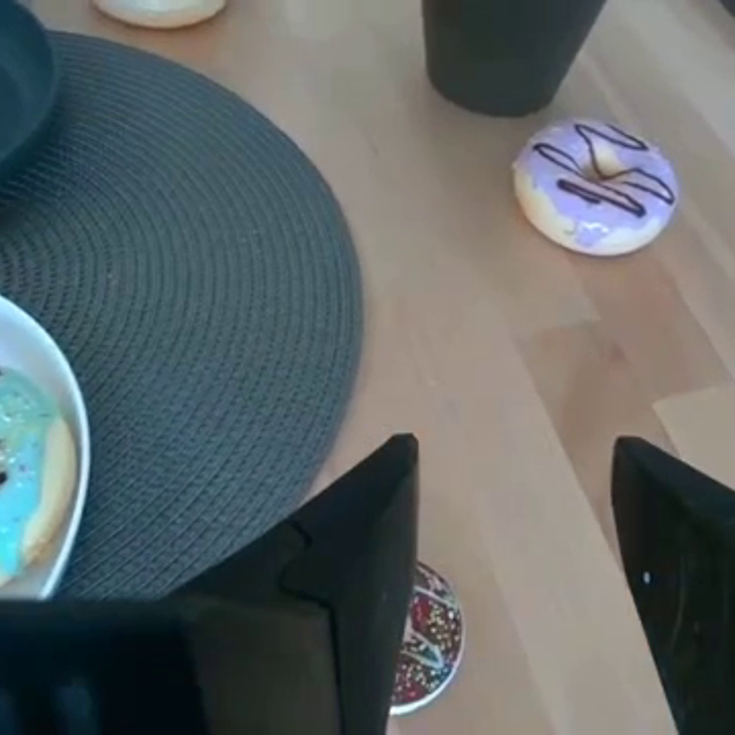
Q: Starting at the middle of the photo, does the path to the pink-iced donut head away from or towards the right border?
A: Towards.
Q: If this photo were placed immediately to the left of another photo, would the pink-iced donut be closer to the join than to this photo's outer edge?
A: Yes.
